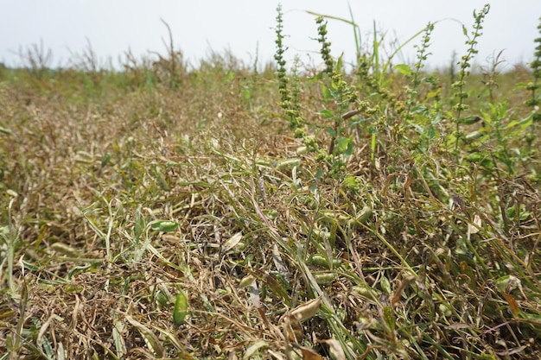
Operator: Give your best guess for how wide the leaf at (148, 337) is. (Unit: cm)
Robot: 1.4 cm
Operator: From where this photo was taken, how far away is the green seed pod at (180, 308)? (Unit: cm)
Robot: 61.1 cm
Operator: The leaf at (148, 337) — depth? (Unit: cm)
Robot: 59.2 cm
